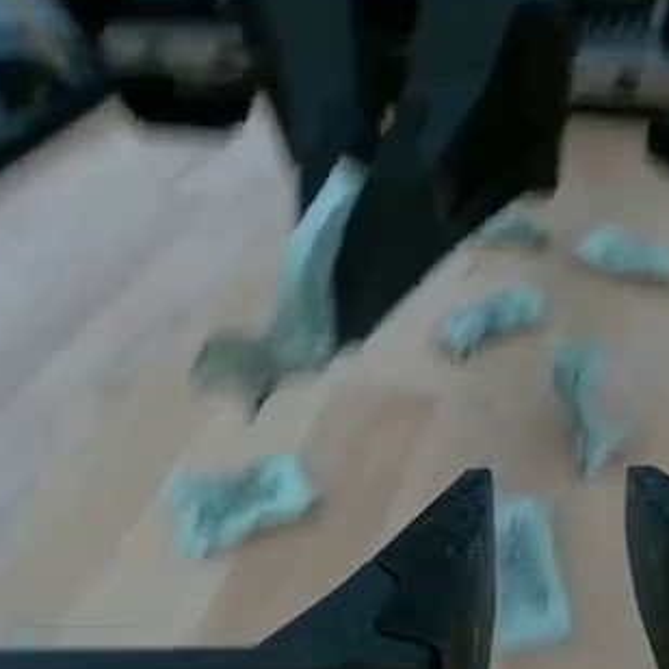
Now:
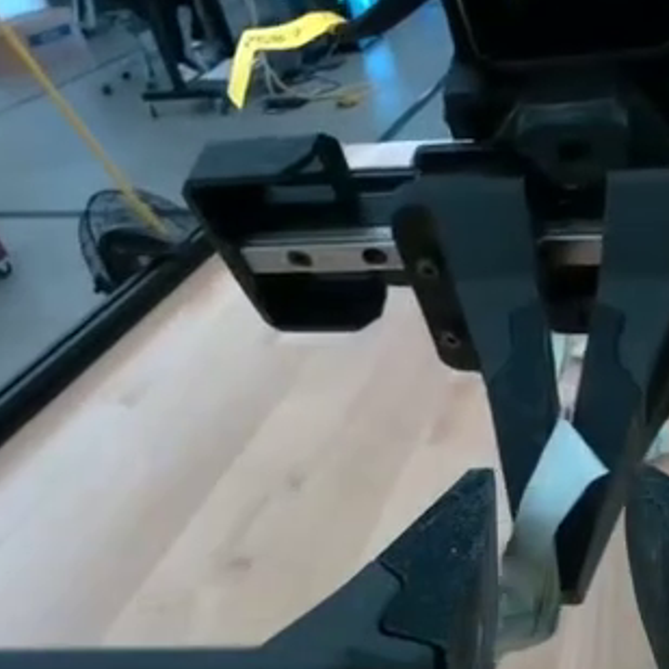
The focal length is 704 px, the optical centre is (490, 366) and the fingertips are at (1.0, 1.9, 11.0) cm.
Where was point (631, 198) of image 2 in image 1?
out of view
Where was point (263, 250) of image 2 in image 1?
[121, 35]
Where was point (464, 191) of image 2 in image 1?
out of view
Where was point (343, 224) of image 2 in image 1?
[197, 15]
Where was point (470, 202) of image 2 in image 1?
out of view
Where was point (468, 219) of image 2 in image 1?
[295, 4]
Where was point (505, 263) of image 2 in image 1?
[326, 51]
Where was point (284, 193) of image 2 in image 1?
out of view
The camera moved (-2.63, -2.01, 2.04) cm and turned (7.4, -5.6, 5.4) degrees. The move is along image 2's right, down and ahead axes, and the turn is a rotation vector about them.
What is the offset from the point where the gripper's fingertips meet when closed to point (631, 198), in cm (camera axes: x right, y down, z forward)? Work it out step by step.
Same point in image 1: out of view, so can't triangulate
Depth by eye: about 13.2 cm
Right of the camera = (x - centre x) * depth / focal length = (631 - 490) * 13.2 / 704 = 2.6 cm
Down from the camera = (y - centre y) * depth / focal length = (198 - 366) * 13.2 / 704 = -3.1 cm
Offset = (right, down, depth) - fingertips = (2.6, -3.1, 13.2) - (1.0, 1.9, 11.0) = (1.6, -5.0, 2.2) cm
Between the fingers? no
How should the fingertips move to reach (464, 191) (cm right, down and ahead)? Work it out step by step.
Same point in image 1: out of view, so can't triangulate
Depth by eye: about 14.0 cm
Right of the camera = (x - centre x) * depth / focal length = (464 - 490) * 14.0 / 704 = -0.5 cm
Down from the camera = (y - centre y) * depth / focal length = (191 - 366) * 14.0 / 704 = -3.5 cm
Offset = (right, down, depth) - fingertips = (-0.5, -3.5, 14.0) - (1.0, 1.9, 11.0) = (-1.5, -5.4, 3.0) cm
Between the fingers? no
